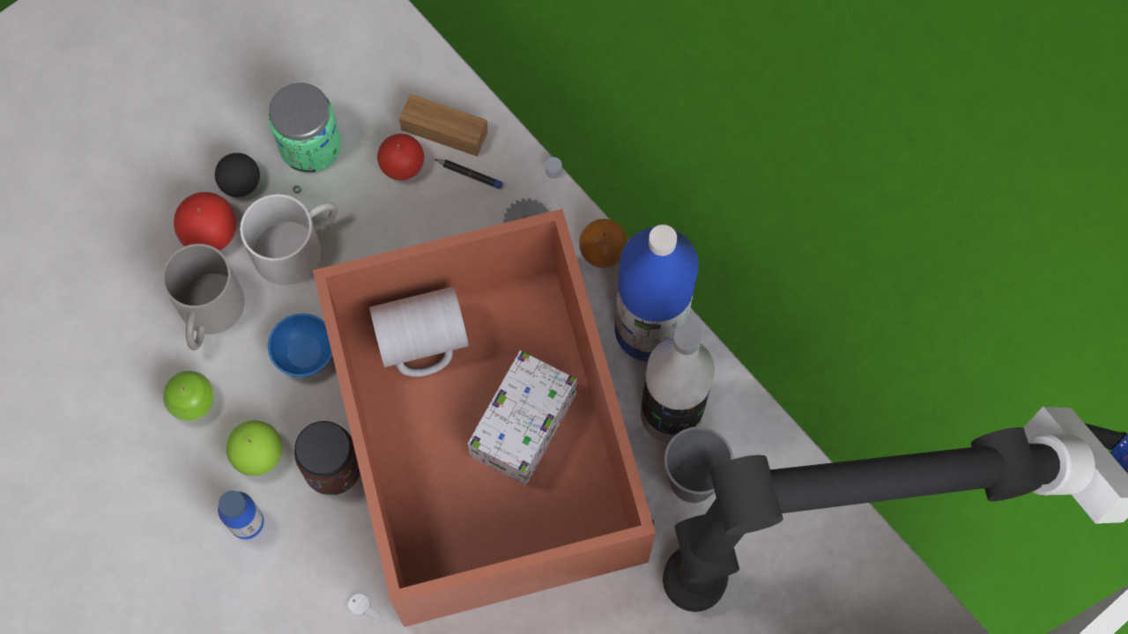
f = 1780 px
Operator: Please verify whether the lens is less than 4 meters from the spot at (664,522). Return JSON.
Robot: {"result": true}
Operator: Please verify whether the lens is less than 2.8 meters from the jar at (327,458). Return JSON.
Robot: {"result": true}
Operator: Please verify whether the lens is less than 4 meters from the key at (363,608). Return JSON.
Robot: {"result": true}
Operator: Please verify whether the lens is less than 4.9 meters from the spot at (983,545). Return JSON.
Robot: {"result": true}
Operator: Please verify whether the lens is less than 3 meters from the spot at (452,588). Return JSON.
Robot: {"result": true}
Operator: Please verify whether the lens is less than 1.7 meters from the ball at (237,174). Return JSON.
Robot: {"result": false}
